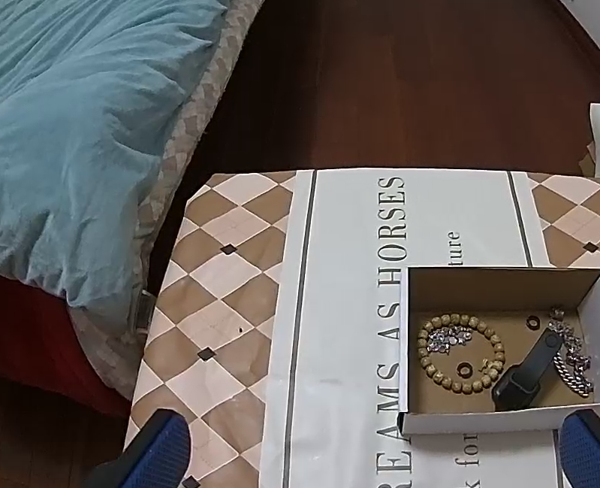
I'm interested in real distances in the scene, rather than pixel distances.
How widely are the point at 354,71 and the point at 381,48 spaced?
0.586 ft

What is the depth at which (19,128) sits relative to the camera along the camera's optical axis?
1.442 feet

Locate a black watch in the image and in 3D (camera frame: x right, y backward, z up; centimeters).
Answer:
[527, 374], at (17.0, -30.8, -9.8)

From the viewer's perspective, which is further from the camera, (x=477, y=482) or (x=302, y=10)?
(x=302, y=10)

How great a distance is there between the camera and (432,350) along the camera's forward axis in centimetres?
38.2

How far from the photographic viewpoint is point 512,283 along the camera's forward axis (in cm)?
35.8

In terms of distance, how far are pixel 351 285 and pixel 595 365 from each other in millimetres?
241

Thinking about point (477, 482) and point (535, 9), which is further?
point (535, 9)

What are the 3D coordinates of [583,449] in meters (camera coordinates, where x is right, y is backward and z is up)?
(0.065, -0.084, -0.047)

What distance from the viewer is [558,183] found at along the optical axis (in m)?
0.475

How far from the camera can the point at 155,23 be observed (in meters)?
0.633

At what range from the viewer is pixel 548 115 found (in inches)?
47.43

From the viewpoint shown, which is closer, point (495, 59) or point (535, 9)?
point (495, 59)

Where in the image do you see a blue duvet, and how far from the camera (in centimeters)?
(16,121), 44.5 centimeters

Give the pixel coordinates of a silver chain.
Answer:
(574, 362)

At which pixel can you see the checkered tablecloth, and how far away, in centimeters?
[234, 310], 44.3 centimeters

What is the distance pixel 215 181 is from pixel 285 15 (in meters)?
1.502

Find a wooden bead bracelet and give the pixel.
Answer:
[462,353]

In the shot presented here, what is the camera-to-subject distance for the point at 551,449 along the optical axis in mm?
311

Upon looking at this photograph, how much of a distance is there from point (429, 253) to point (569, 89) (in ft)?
4.036

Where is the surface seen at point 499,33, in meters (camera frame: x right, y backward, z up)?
(0.727, -1.514, 0.823)

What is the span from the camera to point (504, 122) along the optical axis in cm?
120.6
